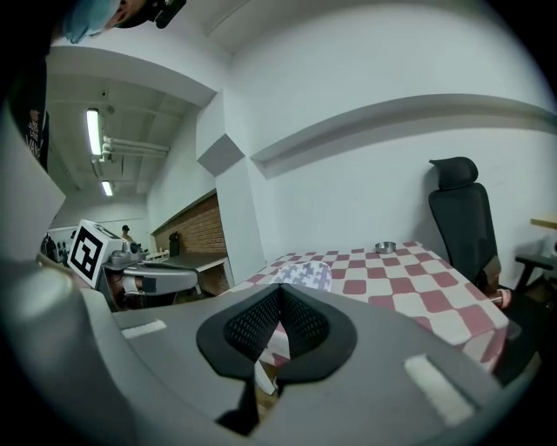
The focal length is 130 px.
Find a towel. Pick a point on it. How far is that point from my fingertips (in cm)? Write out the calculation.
Where the fingertips would meet: pixel (271, 280), depth ≈ 10.7 cm
Towel: pixel (305, 273), depth ≈ 39.0 cm
Forward = object depth - fingertip depth = 39.0 - 10.7 = 28.3 cm
Right of the fingertips ≈ 8.8 cm
Down from the fingertips ≈ 12.0 cm
Distance = √(forward² + right² + down²) = √(28.3² + 8.8² + 12.0²) = 32.0 cm
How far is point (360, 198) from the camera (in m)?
0.667
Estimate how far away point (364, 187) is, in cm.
65.1
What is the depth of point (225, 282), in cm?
147.9
